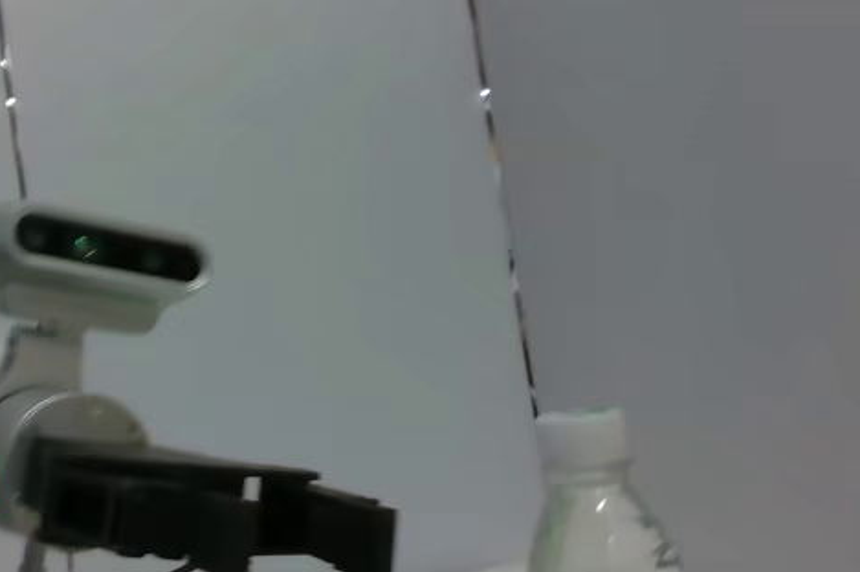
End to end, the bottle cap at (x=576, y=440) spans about 3.1 cm.
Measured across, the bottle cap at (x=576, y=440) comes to 2.0 cm.
